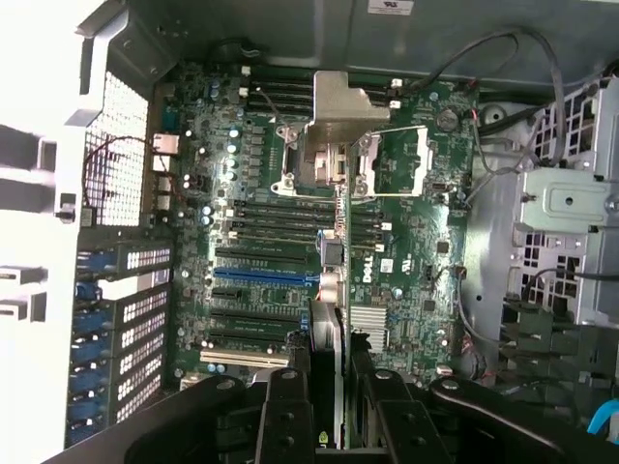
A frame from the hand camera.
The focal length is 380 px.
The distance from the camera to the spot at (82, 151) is 22.9 centimeters.
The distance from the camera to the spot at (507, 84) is 36.5 centimeters.
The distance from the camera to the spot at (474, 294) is 38.6 centimeters.
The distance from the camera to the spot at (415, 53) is 32.8 centimeters.
